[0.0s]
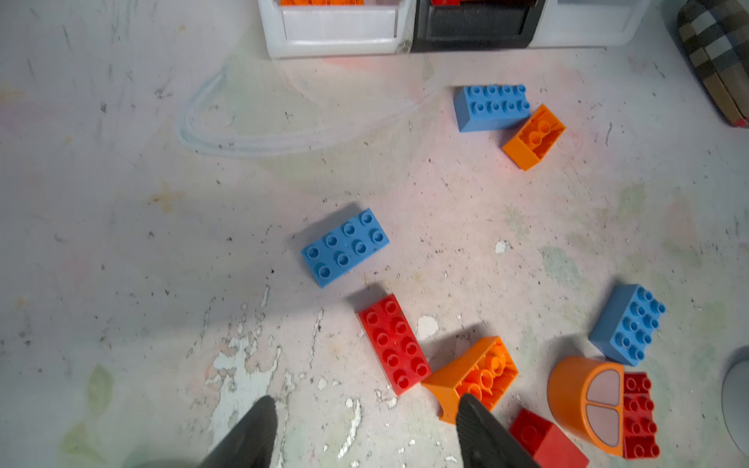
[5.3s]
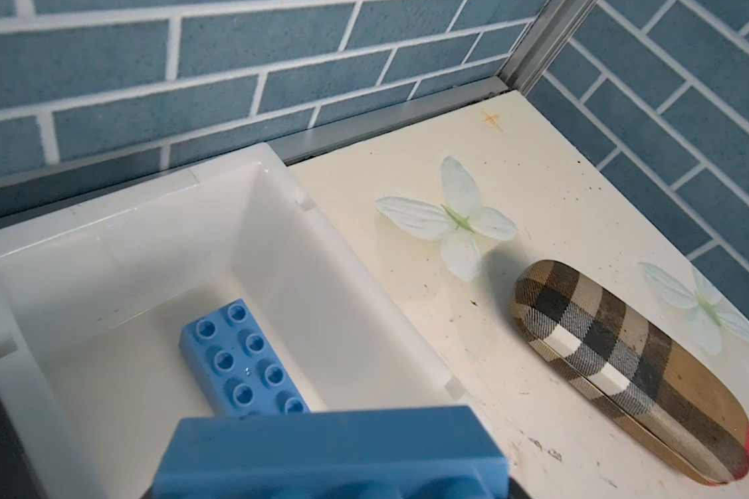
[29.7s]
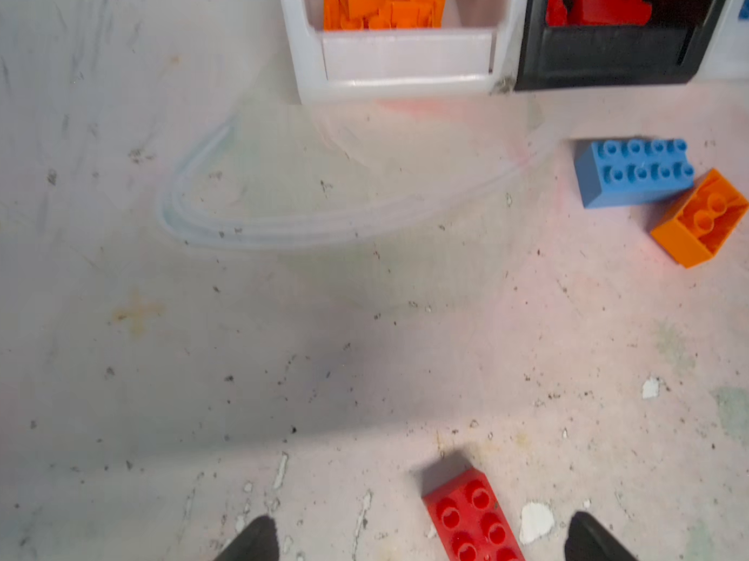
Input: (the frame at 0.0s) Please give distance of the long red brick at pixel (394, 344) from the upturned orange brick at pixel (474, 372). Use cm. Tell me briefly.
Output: They're about 6.5 centimeters apart.
